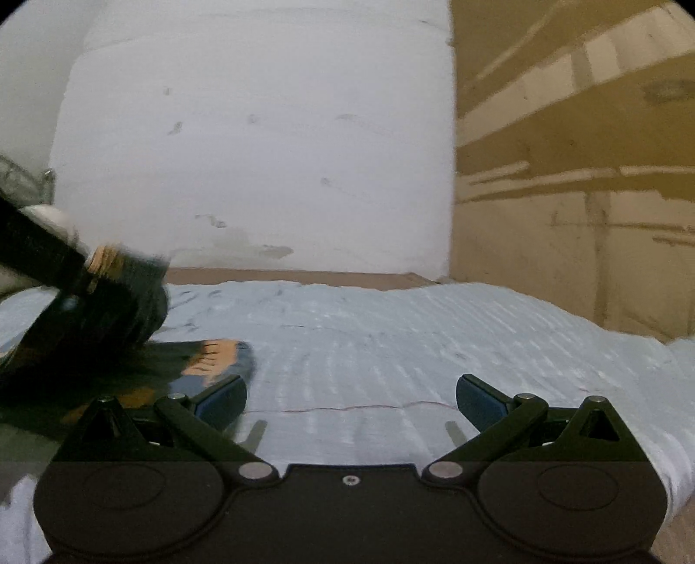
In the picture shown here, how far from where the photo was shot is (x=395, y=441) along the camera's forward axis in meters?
0.154

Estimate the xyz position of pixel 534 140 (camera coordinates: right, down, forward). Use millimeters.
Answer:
(556, -483, 794)

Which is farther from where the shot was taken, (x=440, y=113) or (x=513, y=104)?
(x=440, y=113)

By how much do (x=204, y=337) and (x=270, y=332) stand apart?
0.078 meters

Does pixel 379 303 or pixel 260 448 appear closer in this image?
pixel 260 448

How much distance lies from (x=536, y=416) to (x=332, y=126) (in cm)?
154.7

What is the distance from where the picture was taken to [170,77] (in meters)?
1.213

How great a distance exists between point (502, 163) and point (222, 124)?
1.259 m

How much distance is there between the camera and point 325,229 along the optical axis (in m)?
1.457

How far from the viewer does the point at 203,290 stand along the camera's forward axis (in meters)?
0.571

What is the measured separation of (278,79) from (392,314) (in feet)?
4.694

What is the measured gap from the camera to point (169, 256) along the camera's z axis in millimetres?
1410

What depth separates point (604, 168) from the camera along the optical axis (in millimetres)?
525

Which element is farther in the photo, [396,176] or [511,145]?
[396,176]

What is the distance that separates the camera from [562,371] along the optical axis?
0.843 ft

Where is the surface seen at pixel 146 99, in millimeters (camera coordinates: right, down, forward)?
(-1107, -1066, 1221)

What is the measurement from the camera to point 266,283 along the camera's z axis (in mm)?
616

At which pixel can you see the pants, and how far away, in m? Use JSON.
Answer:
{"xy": [222, 360], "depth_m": 0.247}
